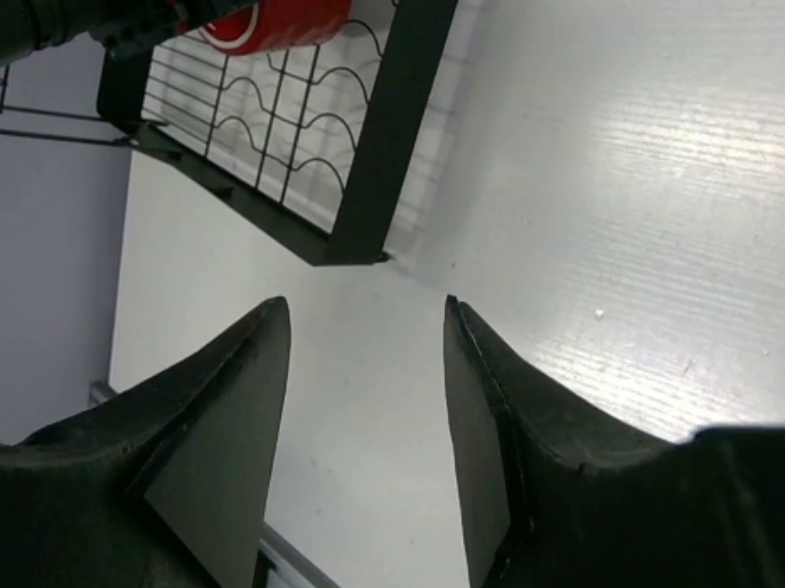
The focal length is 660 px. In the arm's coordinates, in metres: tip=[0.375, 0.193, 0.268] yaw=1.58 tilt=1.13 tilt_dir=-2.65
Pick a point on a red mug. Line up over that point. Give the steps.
Red mug: pixel (309, 12)
Spot straight below the gripper: (735, 289)
Offset right in the image ~ -0.237 m
Offset up in the image ~ 0.182 m
Image right, in the arm's axes = (cos(yaw), sin(yaw)) = (cos(1.58), sin(1.58)) = (-0.009, 1.000)
Image up, in the arm's axes = (-sin(yaw), cos(yaw)) = (-1.000, -0.009)
Move = offset right * image right + offset up * image up = -0.237 * (-0.009, 1.000) + 0.182 * (-1.000, -0.009) = (-0.180, -0.239) m
New position = tip + move = (0.375, 0.193) + (-0.180, -0.239) = (0.195, -0.046) m
Distance to move = sqrt((-0.180)**2 + (-0.239)**2) = 0.299 m
Lined up already (within 0.02 m)? 0.299 >= 0.02, so no
